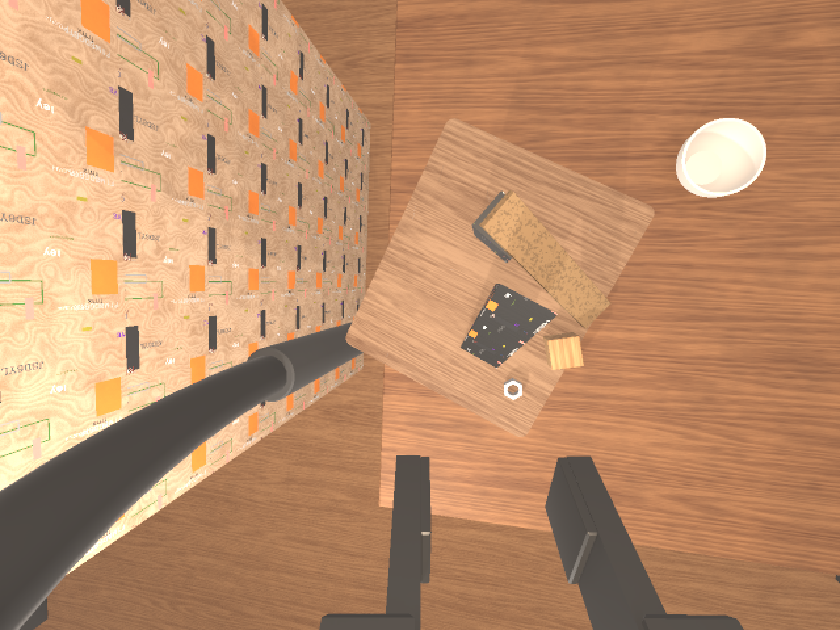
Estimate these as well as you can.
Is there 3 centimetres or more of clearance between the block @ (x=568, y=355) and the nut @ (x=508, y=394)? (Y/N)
Y
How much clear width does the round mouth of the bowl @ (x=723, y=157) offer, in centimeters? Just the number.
8
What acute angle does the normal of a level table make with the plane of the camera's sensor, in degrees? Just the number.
79
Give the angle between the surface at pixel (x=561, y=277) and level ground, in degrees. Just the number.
36
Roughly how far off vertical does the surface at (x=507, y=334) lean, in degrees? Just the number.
31
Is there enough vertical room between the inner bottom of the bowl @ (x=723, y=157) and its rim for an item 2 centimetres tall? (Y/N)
Y
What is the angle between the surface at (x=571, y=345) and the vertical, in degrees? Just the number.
90
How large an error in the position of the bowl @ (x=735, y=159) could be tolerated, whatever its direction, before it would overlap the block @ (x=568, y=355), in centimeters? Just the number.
22
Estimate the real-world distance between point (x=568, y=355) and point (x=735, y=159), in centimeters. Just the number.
32
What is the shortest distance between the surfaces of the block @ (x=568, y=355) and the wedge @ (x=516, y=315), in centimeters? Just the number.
3
